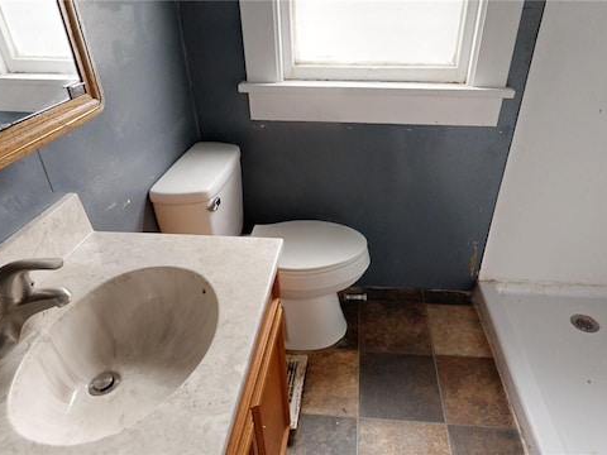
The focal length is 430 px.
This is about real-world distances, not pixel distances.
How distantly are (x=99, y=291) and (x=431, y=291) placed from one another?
1.51m

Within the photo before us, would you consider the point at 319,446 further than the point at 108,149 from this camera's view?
Yes

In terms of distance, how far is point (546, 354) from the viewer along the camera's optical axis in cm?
164

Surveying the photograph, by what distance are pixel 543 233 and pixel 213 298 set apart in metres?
1.52

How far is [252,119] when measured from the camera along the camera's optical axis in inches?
65.7

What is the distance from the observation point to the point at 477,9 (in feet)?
4.64

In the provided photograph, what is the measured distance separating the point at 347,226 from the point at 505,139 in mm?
698

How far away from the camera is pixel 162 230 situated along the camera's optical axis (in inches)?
54.7

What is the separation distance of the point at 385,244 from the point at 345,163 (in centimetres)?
42

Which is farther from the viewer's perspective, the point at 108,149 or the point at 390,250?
the point at 390,250

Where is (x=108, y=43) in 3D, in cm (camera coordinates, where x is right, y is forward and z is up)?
(-50, 113, 47)

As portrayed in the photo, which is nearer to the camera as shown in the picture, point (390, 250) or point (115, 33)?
point (115, 33)

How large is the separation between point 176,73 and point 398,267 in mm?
1215

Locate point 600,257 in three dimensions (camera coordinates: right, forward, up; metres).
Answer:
(1.31, 1.82, -0.13)

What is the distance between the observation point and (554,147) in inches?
62.6

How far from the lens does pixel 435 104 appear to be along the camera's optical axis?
1530 mm

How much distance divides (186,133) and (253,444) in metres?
1.16

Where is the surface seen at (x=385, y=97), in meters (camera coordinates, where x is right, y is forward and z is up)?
(0.30, 1.54, 0.47)

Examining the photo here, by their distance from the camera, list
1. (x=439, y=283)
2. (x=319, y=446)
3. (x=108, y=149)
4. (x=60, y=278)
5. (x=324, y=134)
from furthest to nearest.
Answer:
1. (x=439, y=283)
2. (x=324, y=134)
3. (x=319, y=446)
4. (x=108, y=149)
5. (x=60, y=278)

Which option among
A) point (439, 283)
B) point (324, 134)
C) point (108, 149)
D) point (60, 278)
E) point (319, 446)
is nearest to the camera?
point (60, 278)

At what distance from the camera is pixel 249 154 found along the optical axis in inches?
69.0

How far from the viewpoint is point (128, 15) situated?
3.99 ft

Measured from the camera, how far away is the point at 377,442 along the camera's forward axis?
1.40 m
